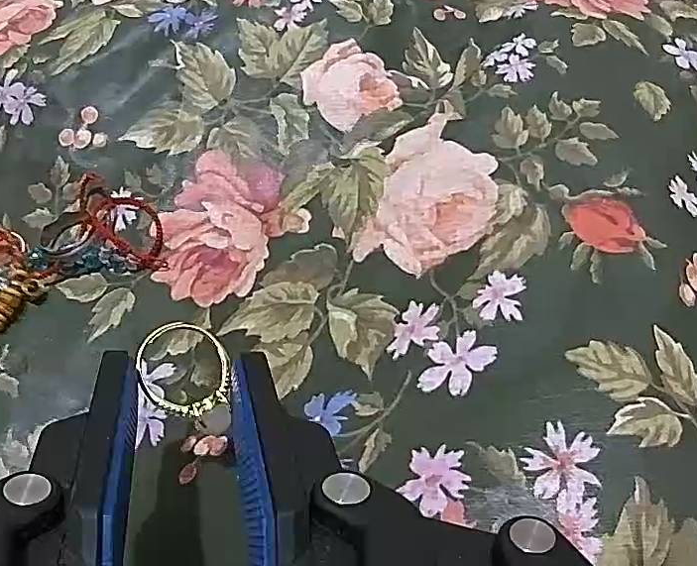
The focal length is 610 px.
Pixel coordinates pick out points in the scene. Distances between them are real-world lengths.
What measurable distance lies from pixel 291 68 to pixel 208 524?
5.97 inches

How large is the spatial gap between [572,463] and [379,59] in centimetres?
15.6

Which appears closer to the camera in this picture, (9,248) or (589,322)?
(589,322)

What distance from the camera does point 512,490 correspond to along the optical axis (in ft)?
0.325

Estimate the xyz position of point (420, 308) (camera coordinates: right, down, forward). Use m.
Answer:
(0.017, 0.006, 0.138)

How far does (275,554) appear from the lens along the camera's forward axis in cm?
7.5

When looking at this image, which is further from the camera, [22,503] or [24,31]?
[24,31]

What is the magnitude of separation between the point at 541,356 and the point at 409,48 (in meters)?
0.139

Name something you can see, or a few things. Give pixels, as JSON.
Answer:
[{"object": "gold ring", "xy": [206, 405]}]

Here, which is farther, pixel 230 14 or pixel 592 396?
pixel 230 14

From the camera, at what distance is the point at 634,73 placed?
6.62 inches

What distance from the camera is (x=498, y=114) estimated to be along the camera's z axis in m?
0.166

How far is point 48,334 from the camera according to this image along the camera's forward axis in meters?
0.173

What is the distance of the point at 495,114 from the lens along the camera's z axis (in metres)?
0.166

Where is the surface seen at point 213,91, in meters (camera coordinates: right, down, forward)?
(-0.046, -0.068, 0.207)

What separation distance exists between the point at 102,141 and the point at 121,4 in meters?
0.073

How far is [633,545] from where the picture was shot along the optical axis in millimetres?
87

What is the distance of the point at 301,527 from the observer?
0.256 ft
